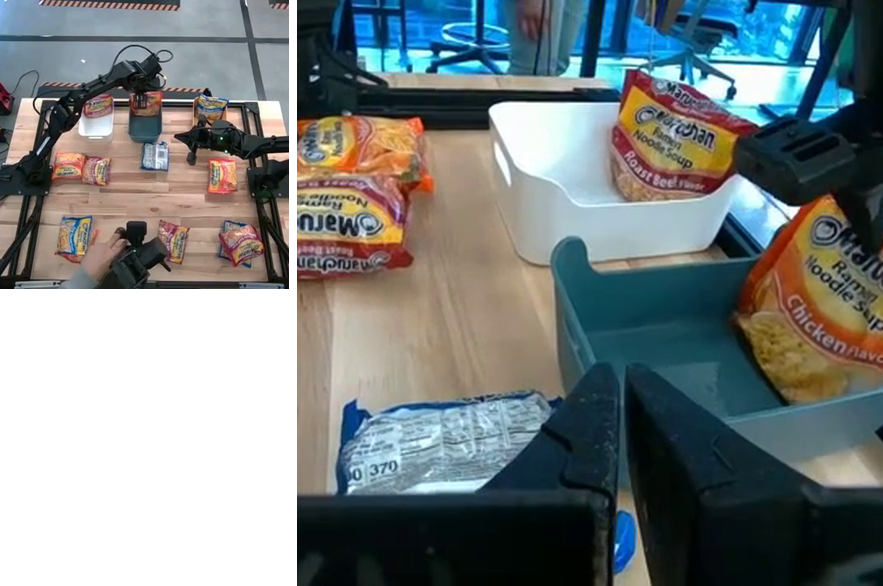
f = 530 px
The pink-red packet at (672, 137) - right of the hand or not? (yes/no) yes
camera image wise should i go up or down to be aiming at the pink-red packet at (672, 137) up
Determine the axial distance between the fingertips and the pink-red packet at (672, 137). ~37.1cm
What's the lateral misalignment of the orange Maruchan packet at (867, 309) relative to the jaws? right: 15.2cm
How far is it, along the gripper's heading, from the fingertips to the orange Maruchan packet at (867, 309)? ~17.8cm
